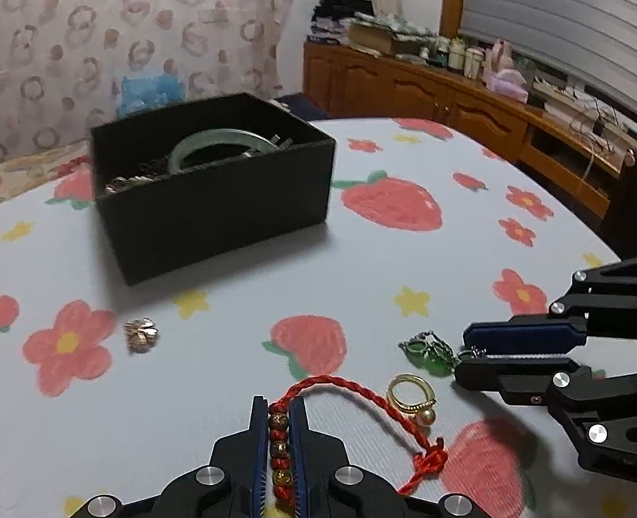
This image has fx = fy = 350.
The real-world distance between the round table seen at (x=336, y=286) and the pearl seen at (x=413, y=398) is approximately seven centimetres.
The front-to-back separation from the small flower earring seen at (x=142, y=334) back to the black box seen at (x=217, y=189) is two centimetres.
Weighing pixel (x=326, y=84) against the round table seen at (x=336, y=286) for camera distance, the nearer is the round table seen at (x=336, y=286).
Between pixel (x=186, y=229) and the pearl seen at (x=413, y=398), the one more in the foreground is the pearl seen at (x=413, y=398).
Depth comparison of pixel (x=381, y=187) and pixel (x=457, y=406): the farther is pixel (x=381, y=187).
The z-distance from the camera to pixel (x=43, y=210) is twenty-two centimetres.
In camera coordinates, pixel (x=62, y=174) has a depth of ninety centimetres.
